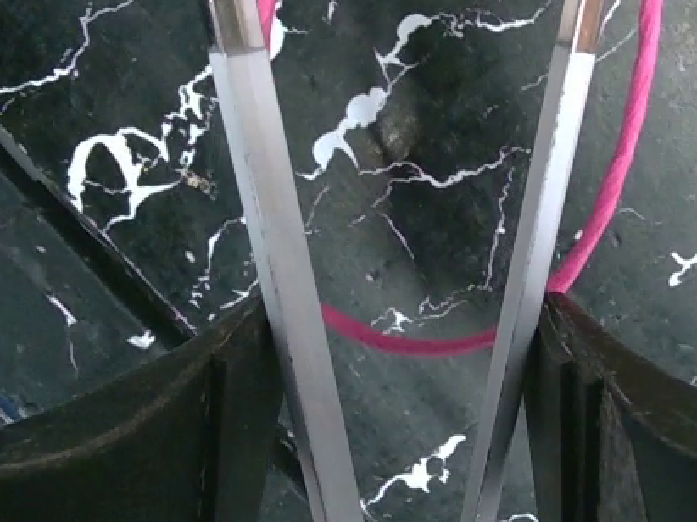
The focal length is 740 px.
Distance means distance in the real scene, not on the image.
How much is the distance from the spot at pixel x=168, y=226 to the spot at pixel x=434, y=509? Tell me briefly.
About 123 millimeters.
Based on this photo, what's the distance between the spot at pixel x=407, y=168 and the spot at pixel x=9, y=246? Tell me briefly.
136 millimeters or so.
Tell me the distance from the viewpoint to the spot at pixel x=34, y=127. Tell me briefly.
234 millimeters or so.
Which one is closer up, the spot at pixel x=19, y=246 or the spot at pixel x=407, y=168? Tell me briefly.
The spot at pixel x=407, y=168.
Checking: how far is the spot at pixel x=9, y=246 from my camera right now? Answer in a sentence.
It's about 254 millimeters away.
